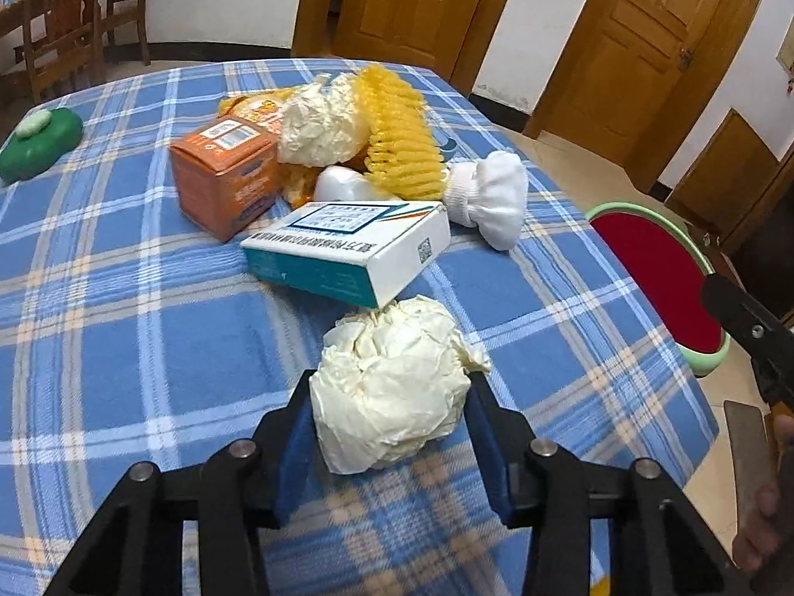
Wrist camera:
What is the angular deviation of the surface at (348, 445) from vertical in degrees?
24°.
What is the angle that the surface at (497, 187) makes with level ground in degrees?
48°.
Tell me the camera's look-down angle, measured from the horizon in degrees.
52°.
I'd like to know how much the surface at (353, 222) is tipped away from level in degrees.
31°.
